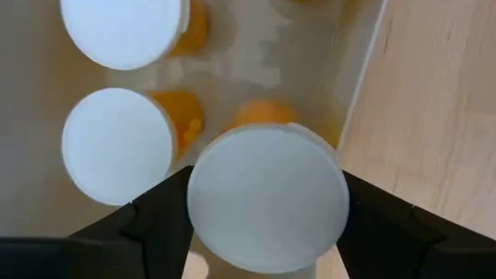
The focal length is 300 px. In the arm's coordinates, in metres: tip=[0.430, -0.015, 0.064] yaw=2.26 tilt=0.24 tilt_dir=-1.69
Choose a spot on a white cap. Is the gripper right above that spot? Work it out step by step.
White cap: at (201, 200)
Spot straight below the gripper: (250, 179)
Error right in the picture ≈ -0.011 m
Error up in the picture ≈ 0.004 m
Picture right, in the arm's axes = (cos(yaw), sin(yaw)) = (cos(2.26), sin(2.26)) = (-0.636, 0.772)
Picture up, in the arm's axes = (-sin(yaw), cos(yaw)) = (-0.772, -0.636)
Move = error right × picture right + error up × picture up = -0.011 × (-0.636, 0.772) + 0.004 × (-0.772, -0.636) = (0.004, -0.011) m
Goal = tip + move = (0.430, -0.015) + (0.004, -0.011) = (0.434, -0.026) m
Length of the move = √(0.004² + (-0.011)²) = 0.012 m
Lined up (within 0.02 m)? 0.012 < 0.02, so yes
